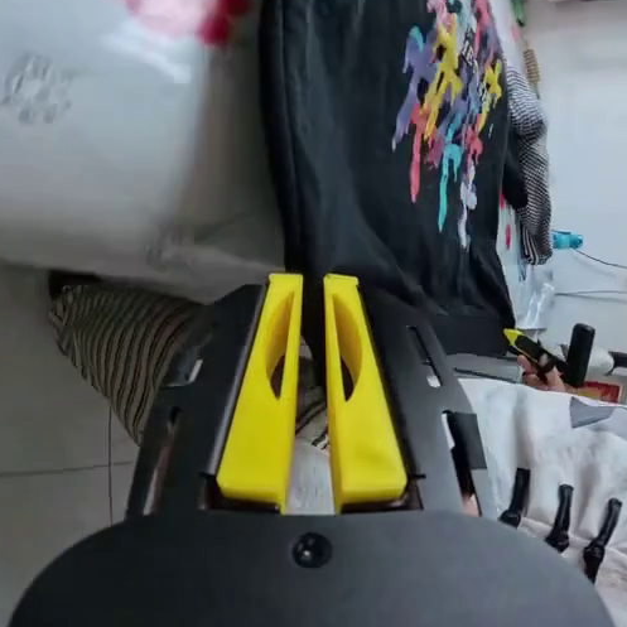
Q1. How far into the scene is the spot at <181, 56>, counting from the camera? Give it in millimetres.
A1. Approx. 168 mm

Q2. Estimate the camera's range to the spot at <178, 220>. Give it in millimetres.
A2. Approx. 192 mm

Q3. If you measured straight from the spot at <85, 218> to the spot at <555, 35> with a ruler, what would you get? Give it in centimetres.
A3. Approx. 257.8 cm

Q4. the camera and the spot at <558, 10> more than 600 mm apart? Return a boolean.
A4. True

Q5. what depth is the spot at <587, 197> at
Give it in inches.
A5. Approx. 56.9 in

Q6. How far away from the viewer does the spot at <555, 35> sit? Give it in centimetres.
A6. Approx. 140.6 cm

